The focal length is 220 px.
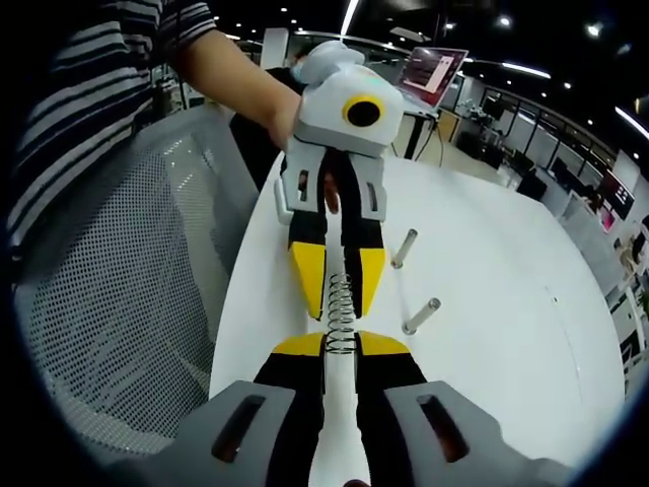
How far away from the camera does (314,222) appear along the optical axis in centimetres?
14.1

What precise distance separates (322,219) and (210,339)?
18.4 cm

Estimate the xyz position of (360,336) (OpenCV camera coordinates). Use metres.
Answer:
(0.014, 0.049, 0.102)

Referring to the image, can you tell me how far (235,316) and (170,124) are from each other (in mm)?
227

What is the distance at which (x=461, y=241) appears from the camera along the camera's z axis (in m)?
0.331

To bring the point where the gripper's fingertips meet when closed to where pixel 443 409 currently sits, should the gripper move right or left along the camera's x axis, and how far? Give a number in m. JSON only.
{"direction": "right", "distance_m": 0.028}

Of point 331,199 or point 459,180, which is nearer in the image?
point 331,199

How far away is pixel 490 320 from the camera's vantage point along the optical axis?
0.721ft

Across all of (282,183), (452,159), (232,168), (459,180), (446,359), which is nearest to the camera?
(282,183)

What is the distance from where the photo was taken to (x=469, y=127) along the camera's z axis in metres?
3.494

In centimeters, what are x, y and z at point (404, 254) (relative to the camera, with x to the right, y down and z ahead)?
(8.7, 1.6, 25.3)

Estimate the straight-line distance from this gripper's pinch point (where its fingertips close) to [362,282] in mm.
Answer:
41

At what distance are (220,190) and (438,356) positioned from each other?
33.8 cm

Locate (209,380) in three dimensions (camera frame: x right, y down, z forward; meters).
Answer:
(-0.133, 0.150, 0.166)

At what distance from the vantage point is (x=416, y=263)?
0.279m

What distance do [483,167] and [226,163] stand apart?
4.776 meters

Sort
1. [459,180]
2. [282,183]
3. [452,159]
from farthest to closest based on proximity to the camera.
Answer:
1. [452,159]
2. [459,180]
3. [282,183]

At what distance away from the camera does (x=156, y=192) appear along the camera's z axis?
0.161 meters

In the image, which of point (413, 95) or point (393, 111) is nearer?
point (393, 111)

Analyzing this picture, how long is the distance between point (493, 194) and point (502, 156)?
187.17 inches

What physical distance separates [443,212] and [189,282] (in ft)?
1.438

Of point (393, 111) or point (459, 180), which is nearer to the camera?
point (393, 111)

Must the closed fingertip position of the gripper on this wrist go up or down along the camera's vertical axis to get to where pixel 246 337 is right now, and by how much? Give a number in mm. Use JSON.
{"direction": "down", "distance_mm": 29}

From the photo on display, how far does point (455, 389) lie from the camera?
15.6 cm

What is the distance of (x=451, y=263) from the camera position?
0.289 metres

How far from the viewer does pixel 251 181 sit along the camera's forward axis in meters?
0.337

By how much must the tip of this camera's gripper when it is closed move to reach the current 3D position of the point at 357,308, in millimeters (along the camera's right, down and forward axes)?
(12, -17, 12)
